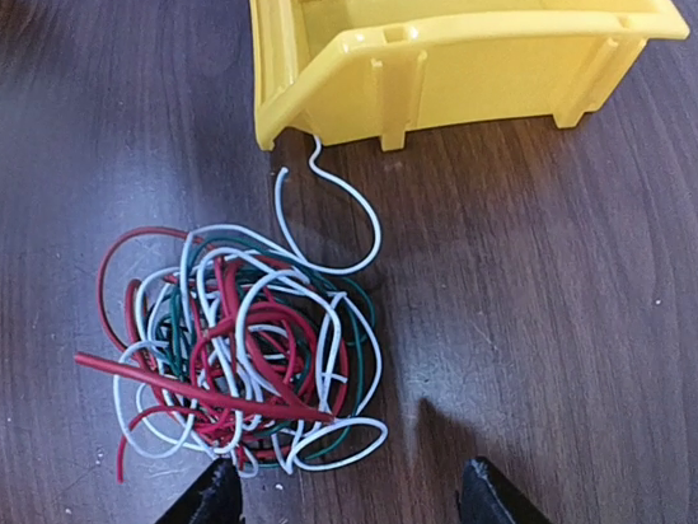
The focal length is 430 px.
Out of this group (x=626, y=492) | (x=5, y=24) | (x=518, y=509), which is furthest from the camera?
(x=5, y=24)

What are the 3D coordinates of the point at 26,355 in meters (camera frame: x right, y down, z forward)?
(-0.174, 0.052, 0.184)

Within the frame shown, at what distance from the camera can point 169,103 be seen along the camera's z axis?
0.696 feet

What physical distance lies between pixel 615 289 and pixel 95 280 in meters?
0.250

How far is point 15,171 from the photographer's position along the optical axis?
0.213 metres

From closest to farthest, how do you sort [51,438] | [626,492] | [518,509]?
[518,509], [626,492], [51,438]

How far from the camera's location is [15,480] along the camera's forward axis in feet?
0.551

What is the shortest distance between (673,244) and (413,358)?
0.144m

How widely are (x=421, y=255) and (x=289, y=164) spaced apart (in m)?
0.074

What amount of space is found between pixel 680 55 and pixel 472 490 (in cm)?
28.9

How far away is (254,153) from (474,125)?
10.7cm

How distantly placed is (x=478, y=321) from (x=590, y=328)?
53 millimetres

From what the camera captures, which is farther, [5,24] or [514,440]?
[5,24]

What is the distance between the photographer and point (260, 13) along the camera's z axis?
7.12 inches

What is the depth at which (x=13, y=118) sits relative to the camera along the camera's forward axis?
0.224 meters

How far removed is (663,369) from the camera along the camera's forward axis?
0.531 ft

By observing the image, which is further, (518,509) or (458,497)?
(458,497)

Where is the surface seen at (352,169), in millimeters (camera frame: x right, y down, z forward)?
(2, -42, 194)

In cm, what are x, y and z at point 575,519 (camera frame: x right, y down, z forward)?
(10.0, 11.4, 15.0)

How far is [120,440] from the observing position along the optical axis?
0.563ft

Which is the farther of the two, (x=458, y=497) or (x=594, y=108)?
(x=594, y=108)

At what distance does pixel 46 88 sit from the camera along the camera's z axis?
227mm

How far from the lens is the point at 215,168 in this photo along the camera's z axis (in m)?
0.200
